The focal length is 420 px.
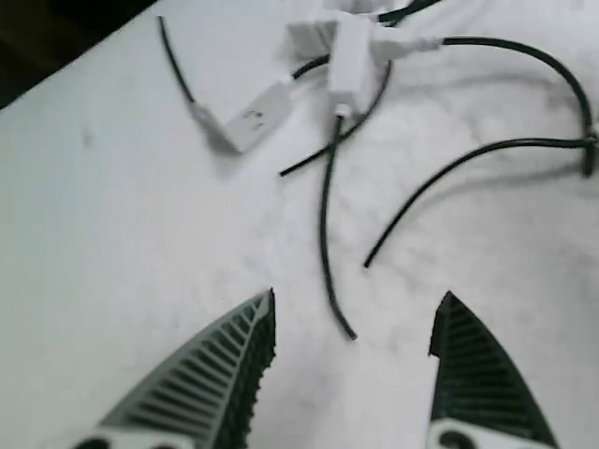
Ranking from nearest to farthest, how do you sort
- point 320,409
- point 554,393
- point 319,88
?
point 554,393 → point 320,409 → point 319,88

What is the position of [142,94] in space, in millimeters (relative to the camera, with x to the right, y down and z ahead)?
(-103, -87, 297)

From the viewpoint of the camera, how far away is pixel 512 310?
0.18 meters

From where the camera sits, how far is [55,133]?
319mm

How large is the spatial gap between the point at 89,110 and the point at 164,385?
27.7cm

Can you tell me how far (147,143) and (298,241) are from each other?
0.13 meters

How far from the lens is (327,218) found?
0.710 feet

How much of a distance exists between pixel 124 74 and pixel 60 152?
0.242ft

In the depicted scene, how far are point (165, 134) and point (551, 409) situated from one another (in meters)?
0.25

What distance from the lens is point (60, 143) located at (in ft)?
1.03

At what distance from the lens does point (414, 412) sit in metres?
0.18

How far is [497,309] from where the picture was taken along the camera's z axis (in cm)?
17.9

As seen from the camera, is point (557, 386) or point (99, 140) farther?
point (99, 140)

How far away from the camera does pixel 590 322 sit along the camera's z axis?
16.7cm

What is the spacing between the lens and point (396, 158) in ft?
0.70

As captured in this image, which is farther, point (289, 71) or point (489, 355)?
point (289, 71)

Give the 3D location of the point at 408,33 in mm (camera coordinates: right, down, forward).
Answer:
(64, -102, 233)

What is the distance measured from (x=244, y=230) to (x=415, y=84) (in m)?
0.12

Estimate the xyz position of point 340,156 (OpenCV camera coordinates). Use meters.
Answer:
(0.026, -0.033, 0.225)

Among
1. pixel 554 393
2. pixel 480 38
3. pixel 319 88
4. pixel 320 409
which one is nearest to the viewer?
pixel 554 393

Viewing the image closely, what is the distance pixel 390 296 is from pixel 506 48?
0.13 metres

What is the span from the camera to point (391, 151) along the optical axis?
216 mm

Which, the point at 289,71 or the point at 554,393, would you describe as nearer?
the point at 554,393
